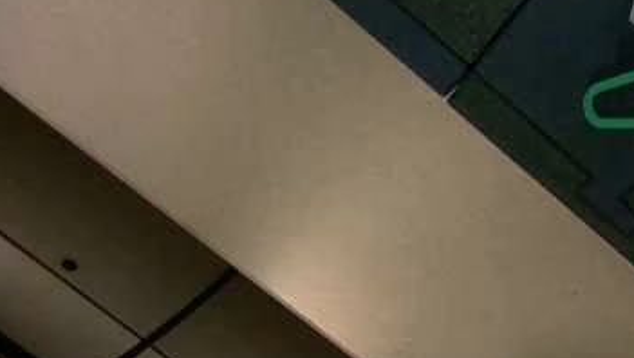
When you look at this picture and think about how far things are from the camera, which would you say is nearer, point x=94, y=183 or point x=486, y=154?
Point x=486, y=154

How much farther from the camera is point x=524, y=333 than point x=537, y=29? A rough figure will do. Spell it out.
Thirteen centimetres

I'd like to know which is nearer the camera: point x=226, y=190 or point x=600, y=329.
Point x=600, y=329

How far from the camera would you say point x=571, y=226 is? A rough figure will do. Spell it out.
Twenty-seven centimetres

